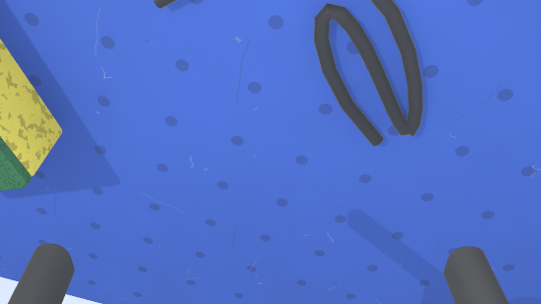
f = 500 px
Query: Between the spot at pixel (x=513, y=295) and the spot at pixel (x=391, y=59), what's closest to the camera? Use a full sentence.
Result: Looking at the spot at pixel (x=513, y=295) and the spot at pixel (x=391, y=59), the camera sits closer to the spot at pixel (x=391, y=59).
Query: From the camera, how far is the spot at pixel (x=257, y=272)? (Unit: cm) Use a full sentence.
Result: From where the picture was taken, the spot at pixel (x=257, y=272) is about 28.9 cm away.
Query: What's the distance from my viewpoint to the spot at pixel (x=60, y=151)? (Unit: cm) Use a full sentence.
Result: The spot at pixel (x=60, y=151) is at a depth of 24.2 cm.
